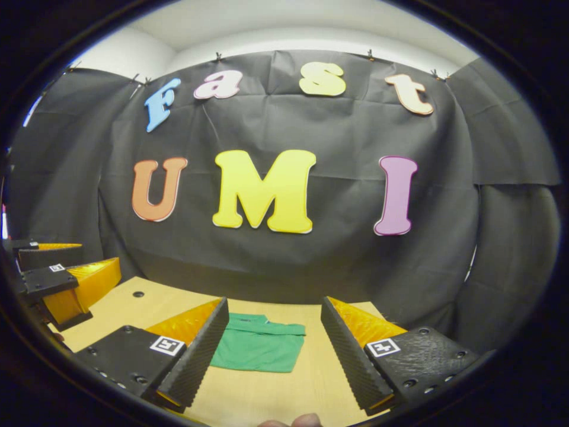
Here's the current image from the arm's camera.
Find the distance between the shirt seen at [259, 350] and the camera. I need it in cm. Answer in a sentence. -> Seen from the camera, the shirt seen at [259, 350] lies at a depth of 39.8 cm.
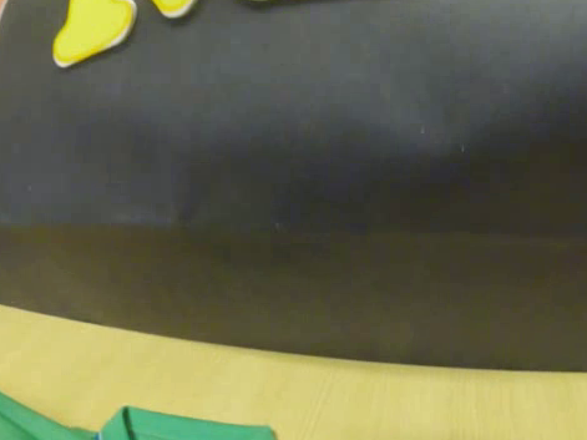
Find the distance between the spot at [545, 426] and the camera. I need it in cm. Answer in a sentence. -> Seen from the camera, the spot at [545, 426] lies at a depth of 23.9 cm.
